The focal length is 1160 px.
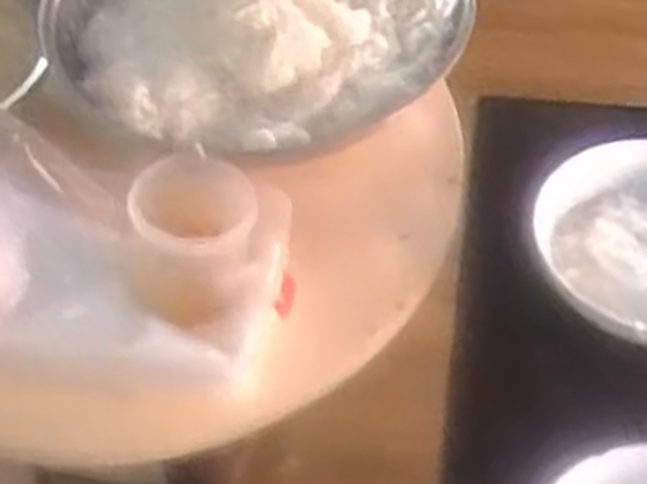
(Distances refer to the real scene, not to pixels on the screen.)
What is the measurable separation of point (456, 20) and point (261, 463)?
80.1 cm

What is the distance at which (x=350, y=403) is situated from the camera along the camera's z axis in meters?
1.538

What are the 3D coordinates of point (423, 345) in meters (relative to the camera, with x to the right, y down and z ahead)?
(0.129, 0.133, 1.510)

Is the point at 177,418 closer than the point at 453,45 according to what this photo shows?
Yes

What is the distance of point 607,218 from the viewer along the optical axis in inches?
37.71

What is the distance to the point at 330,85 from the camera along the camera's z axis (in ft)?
2.898

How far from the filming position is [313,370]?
82.3 cm

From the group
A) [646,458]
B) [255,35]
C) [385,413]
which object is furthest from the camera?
[385,413]

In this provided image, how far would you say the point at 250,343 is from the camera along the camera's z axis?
82.6 centimetres

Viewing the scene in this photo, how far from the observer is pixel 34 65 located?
918 mm

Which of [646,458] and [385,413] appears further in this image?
[385,413]

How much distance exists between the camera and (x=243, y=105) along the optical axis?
3.028 ft

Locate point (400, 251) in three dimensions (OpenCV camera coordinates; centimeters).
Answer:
(6.4, 0.8, 96.6)

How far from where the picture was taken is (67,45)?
992mm

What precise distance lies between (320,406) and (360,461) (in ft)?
0.389

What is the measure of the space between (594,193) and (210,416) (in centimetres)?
37.1

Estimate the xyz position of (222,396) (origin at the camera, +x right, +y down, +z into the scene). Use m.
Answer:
(-0.072, 0.109, 0.832)

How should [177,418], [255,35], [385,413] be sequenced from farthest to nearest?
[385,413] → [255,35] → [177,418]

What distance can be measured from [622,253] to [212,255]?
330 mm

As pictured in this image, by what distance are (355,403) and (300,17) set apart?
70.6cm

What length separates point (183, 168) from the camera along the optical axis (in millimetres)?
882

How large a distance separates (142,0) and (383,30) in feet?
0.784

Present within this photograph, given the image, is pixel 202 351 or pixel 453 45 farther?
pixel 453 45
